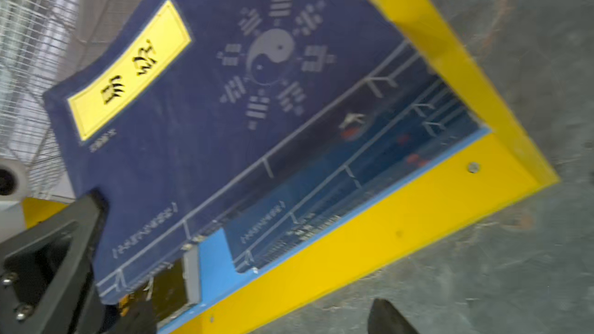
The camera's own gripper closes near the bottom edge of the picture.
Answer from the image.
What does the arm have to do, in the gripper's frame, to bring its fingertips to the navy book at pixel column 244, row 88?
6 mm to the left / 42 mm up / 80 mm forward
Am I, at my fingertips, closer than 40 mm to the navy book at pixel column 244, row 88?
No
